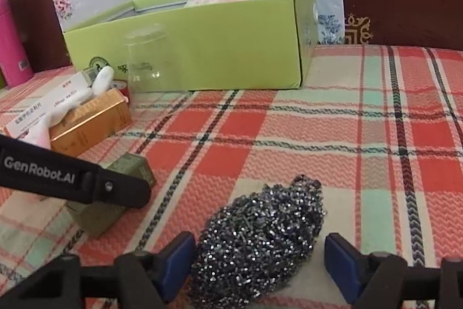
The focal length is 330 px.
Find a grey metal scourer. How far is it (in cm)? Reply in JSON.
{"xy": [258, 240], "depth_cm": 12.8}
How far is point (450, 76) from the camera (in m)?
0.30
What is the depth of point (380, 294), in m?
0.07
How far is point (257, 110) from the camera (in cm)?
29.1
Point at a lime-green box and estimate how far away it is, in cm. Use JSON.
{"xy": [258, 43], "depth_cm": 29.0}
